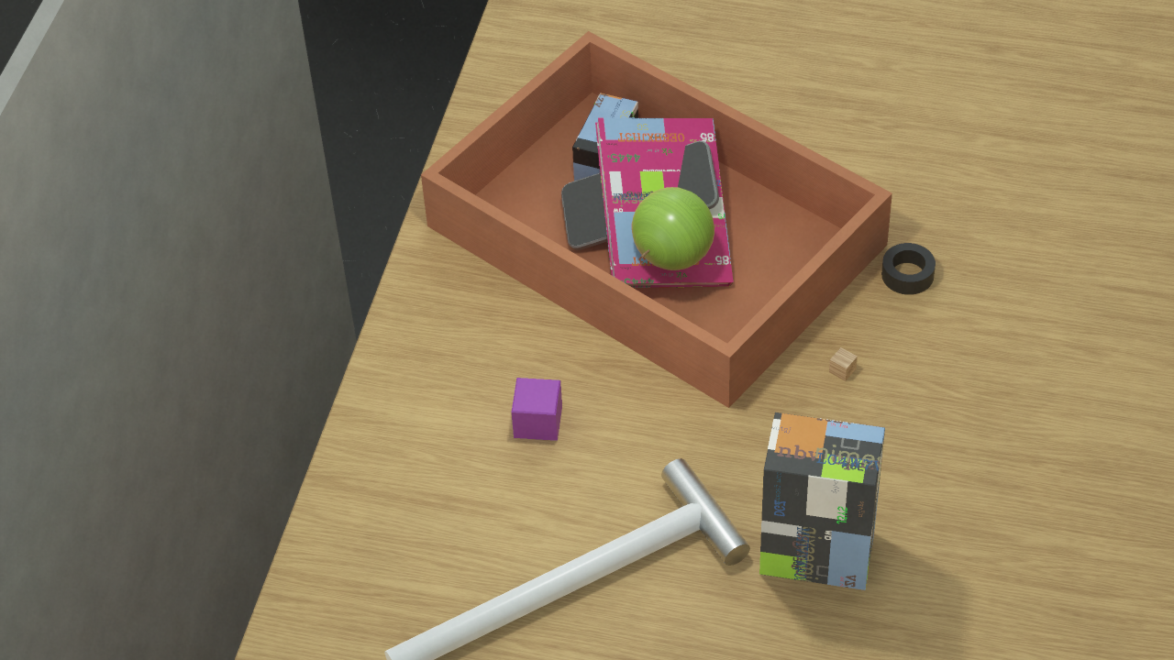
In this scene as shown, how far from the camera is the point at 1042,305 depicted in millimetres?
2255

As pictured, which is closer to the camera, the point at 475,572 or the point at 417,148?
the point at 475,572

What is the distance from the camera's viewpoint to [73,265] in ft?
7.666

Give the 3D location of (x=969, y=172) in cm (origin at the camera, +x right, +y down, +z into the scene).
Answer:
(38.9, -16.0, 237.3)

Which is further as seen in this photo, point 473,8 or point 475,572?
point 473,8

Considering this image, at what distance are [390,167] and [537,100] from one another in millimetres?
1356

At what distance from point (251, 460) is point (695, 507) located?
1.063m

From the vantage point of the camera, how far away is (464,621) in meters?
2.015

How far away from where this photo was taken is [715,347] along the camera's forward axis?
213.8 centimetres

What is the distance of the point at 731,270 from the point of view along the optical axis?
7.461ft

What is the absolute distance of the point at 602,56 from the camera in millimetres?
2410

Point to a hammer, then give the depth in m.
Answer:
[590, 566], 2.049 m

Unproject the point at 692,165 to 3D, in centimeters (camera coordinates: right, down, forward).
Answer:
(10.4, -16.2, 229.2)

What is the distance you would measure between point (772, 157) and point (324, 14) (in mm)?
1779

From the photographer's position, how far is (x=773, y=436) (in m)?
1.968

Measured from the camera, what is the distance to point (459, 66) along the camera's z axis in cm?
385.5

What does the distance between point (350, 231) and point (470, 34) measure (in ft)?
1.555

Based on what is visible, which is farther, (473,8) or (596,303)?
(473,8)
